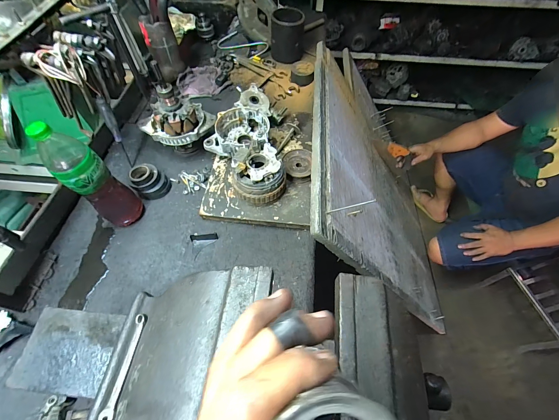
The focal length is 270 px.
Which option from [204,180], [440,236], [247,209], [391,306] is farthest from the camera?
[440,236]

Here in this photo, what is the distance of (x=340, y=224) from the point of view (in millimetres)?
579

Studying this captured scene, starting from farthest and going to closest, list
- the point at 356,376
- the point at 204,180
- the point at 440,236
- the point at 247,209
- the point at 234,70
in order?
1. the point at 440,236
2. the point at 234,70
3. the point at 204,180
4. the point at 247,209
5. the point at 356,376

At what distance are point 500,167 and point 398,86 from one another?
1223 millimetres

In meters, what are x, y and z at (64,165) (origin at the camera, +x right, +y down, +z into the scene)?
(-0.378, -0.079, 0.485)

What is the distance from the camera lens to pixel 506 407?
113.3 cm

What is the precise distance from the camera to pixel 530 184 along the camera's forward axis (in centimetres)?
100.9

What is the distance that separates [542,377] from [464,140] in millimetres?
1257

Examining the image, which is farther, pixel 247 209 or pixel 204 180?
pixel 204 180

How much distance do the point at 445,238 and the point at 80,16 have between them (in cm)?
134.3

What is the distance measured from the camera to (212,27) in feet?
3.424

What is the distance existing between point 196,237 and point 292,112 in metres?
0.479

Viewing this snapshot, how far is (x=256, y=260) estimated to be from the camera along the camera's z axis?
596 millimetres

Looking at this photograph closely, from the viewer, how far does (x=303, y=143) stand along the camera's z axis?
75.2 centimetres

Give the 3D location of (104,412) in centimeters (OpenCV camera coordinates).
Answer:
(-19.1, 22.1, 30.1)

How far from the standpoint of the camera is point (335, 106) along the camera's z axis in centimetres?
78.1

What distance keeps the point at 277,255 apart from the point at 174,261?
0.225 metres

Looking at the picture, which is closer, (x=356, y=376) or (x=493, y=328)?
(x=356, y=376)

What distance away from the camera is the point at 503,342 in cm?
138.6

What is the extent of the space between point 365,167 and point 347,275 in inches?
26.43

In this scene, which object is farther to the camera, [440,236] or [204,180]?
[440,236]

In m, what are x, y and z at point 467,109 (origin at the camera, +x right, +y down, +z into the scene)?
(1.605, -0.857, 2.264)

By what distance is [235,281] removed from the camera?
0.295m
